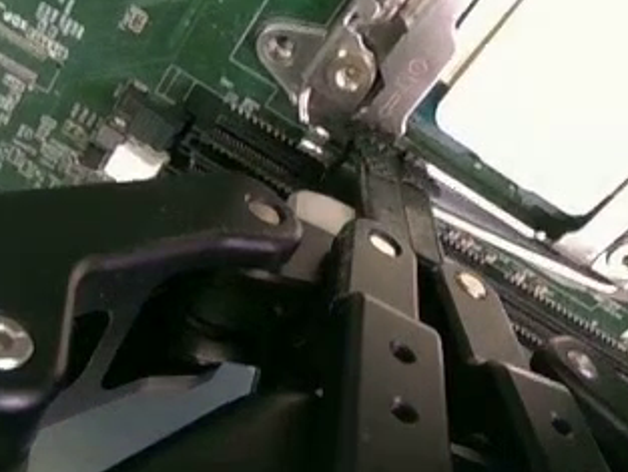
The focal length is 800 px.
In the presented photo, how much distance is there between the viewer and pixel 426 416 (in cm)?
8.4

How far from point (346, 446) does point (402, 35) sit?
0.087m

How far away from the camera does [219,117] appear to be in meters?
0.154

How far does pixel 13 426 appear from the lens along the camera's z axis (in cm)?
6.8

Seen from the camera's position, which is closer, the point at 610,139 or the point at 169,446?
the point at 169,446

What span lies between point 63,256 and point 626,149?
107mm

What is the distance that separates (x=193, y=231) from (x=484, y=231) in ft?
0.273

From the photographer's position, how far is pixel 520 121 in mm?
144

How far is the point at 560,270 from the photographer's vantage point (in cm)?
16.8

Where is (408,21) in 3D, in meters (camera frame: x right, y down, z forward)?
(0.016, -0.037, 0.138)

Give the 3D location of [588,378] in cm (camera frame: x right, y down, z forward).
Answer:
(4.0, 2.0, 11.4)

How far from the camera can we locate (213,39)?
0.149 meters

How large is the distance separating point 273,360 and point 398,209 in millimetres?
38

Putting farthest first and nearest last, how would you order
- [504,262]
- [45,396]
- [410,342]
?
[504,262] > [410,342] > [45,396]

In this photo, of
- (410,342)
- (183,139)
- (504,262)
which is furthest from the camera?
(504,262)

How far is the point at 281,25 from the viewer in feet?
0.480

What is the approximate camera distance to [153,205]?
0.099 m

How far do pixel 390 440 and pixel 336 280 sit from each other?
33mm

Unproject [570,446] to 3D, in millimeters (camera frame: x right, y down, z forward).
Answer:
(29, 24, 90)

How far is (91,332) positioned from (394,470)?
40 millimetres

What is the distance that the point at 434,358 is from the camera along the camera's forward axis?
0.312 feet

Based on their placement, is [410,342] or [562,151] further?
[562,151]

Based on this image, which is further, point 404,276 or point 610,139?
point 610,139
